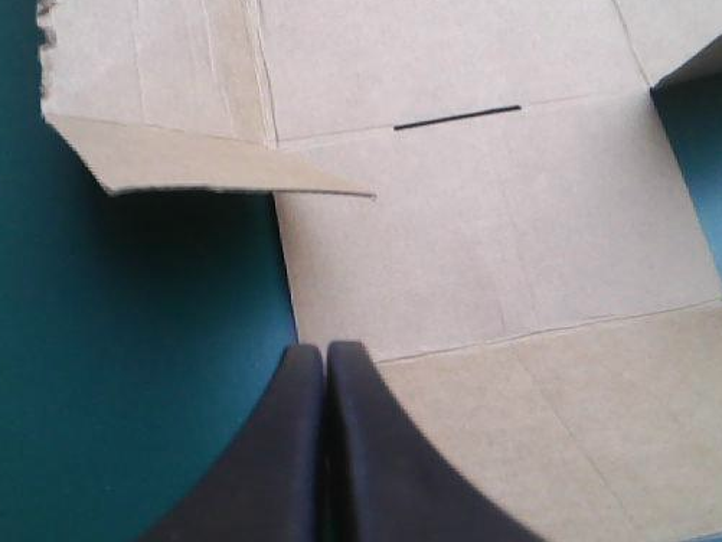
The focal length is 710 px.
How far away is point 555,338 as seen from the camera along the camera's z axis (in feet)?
0.96

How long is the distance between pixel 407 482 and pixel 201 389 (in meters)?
0.21

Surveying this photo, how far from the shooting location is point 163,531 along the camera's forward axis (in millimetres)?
69

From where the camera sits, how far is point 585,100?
0.32 meters

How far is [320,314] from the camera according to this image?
291mm

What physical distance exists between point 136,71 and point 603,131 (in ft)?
0.69

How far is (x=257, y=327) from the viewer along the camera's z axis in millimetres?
287

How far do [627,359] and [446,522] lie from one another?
240 millimetres

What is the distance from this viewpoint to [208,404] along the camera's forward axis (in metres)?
0.28

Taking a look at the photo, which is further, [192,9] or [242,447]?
[192,9]

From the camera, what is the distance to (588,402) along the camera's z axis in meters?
0.29

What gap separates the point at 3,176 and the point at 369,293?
16.4cm

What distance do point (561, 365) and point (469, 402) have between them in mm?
40

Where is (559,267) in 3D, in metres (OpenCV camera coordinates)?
(0.082, -0.002, 0.302)

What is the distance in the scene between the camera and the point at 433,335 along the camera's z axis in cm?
29.2

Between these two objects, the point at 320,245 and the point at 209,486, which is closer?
the point at 209,486

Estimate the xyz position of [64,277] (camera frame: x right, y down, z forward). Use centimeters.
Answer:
(-12.2, 0.3, 28.8)

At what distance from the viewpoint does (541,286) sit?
0.30 m

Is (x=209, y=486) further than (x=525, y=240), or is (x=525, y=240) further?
(x=525, y=240)

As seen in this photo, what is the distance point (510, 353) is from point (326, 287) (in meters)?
0.08

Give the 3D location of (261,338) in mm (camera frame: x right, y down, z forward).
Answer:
(-40, 27, 286)
